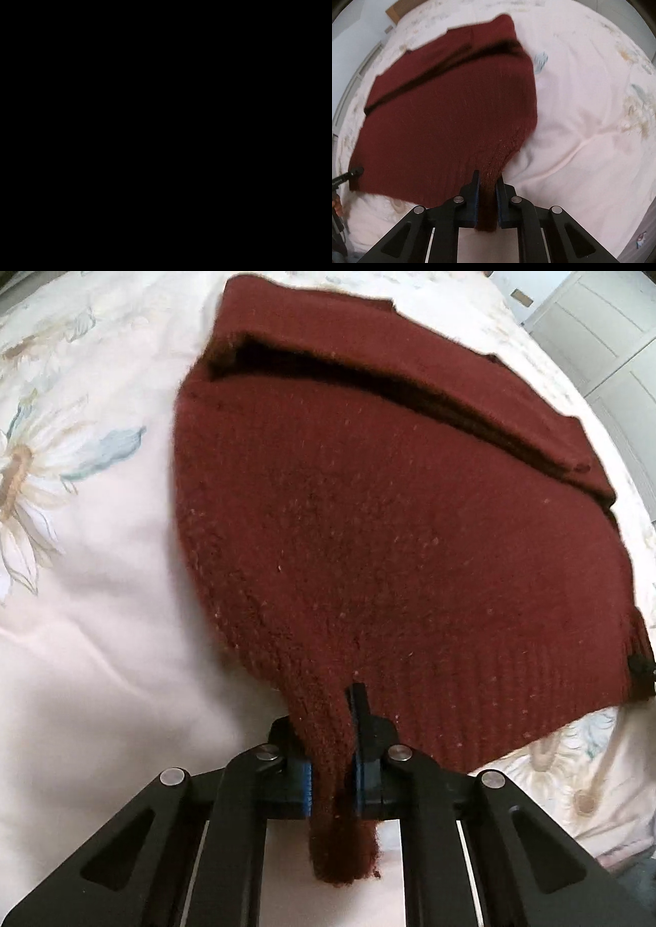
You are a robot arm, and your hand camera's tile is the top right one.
1. Which is nearer to us in this shot, the point at 431,63 or the point at 456,131?
the point at 456,131
2. Which is nearer to us in this shot, the point at 473,205 or the point at 525,106?
the point at 473,205
3. Give me the direct distance from the point at 514,144 to the bedspread at 586,132. [cm] A rough figure will do.
approximately 10 centimeters
4. What's the straight distance from the point at 473,205 over to the point at 525,106? [cm] A rough figure will do.
approximately 12 centimeters
5. How far is the point at 431,63 away from the point at 456,131? [cm] A rough figure will do.
approximately 18 centimeters
6. Give the depth of the bedspread at 586,132 relative to the camera. [cm] A rough figure will do.
approximately 13 centimeters
